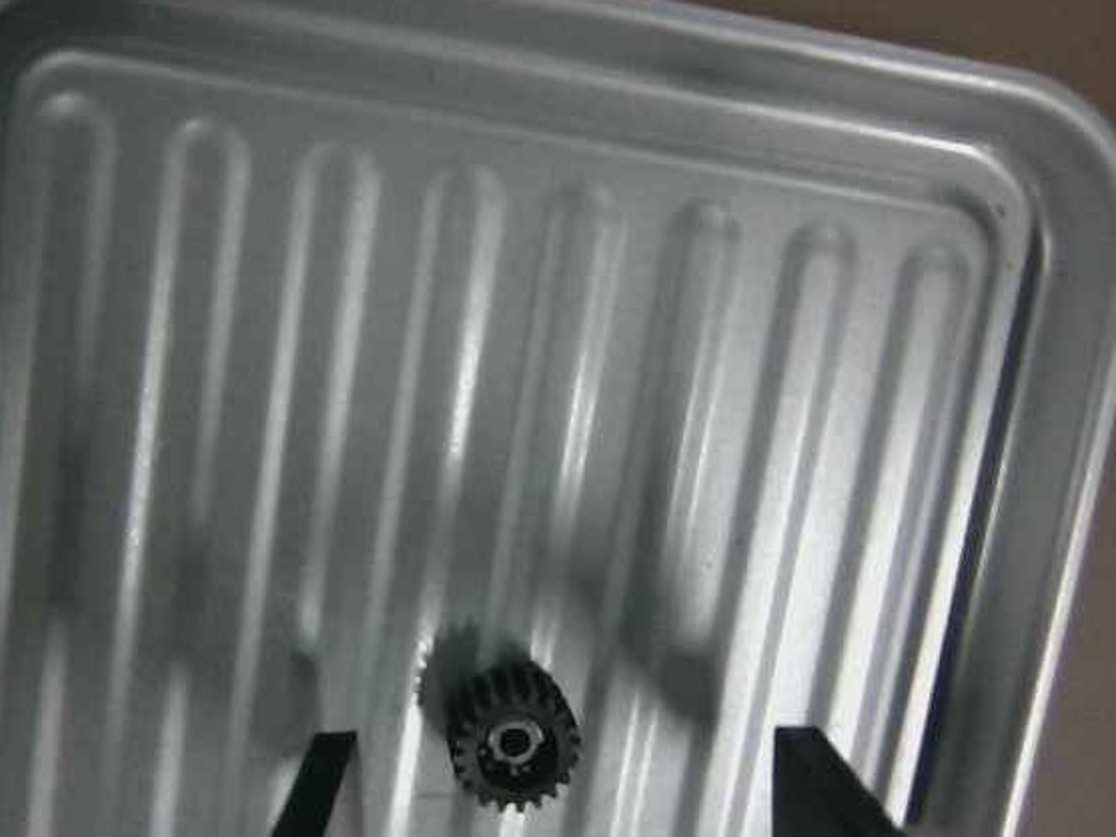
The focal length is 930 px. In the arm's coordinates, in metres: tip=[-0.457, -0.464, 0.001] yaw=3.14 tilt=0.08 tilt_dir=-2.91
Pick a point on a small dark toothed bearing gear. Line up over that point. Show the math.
Small dark toothed bearing gear: pixel (511, 725)
Where the gripper would land: (565, 778)
Error right in the image ≈ -0.010 m
Error up in the image ≈ 0.012 m
Image right, in the arm's axes = (cos(yaw), sin(yaw)) = (cos(3.14), sin(3.14)) = (-1.000, 0.002)
Image up, in the arm's axes = (-sin(yaw), cos(yaw)) = (-0.002, -1.000)
Move = error right · image right + error up · image up = -0.010 · (-1.000, 0.002) + 0.012 · (-0.002, -1.000) = (0.010, -0.012) m
New position = tip + move = (-0.457, -0.464) + (0.010, -0.012) = (-0.447, -0.476) m
Distance to move = √(0.010² + (-0.012)²) = 0.016 m
Lined up before the move (within 0.02 m)? 0.016 < 0.02, so yes
